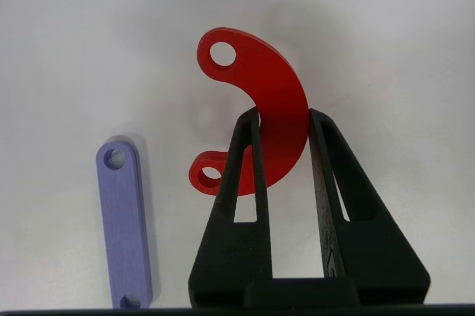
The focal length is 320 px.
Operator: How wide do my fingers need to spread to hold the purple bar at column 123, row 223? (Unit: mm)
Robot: 20mm or so.
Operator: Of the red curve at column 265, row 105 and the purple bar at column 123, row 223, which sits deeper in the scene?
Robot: The purple bar.
